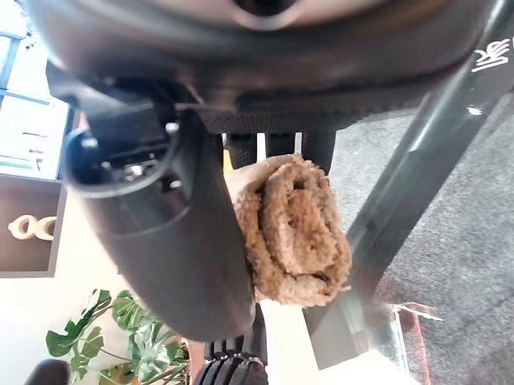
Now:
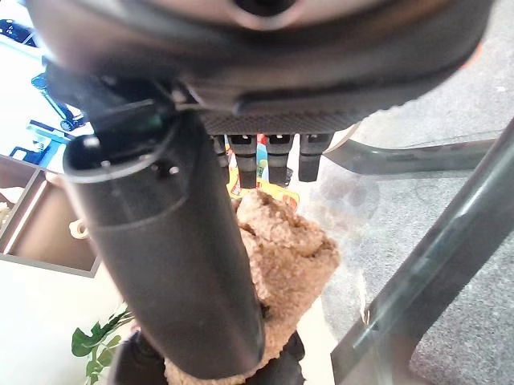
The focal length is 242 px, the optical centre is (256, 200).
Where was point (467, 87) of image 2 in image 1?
hidden
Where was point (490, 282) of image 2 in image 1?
[436, 213]
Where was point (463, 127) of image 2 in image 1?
hidden
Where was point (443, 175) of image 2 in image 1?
[390, 116]
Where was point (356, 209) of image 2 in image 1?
hidden
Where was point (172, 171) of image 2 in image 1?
moved
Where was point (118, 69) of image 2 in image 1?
on the gripper
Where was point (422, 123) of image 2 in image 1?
hidden
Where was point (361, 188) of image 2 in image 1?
hidden
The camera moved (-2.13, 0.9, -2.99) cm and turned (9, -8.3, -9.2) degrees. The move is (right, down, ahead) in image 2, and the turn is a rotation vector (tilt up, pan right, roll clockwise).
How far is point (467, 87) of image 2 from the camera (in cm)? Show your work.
Same point in image 1: hidden, so can't triangulate
Depth by eye ≈ 71.6 cm
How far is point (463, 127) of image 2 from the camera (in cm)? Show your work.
Same point in image 1: hidden, so can't triangulate
Depth by eye ≈ 69.2 cm
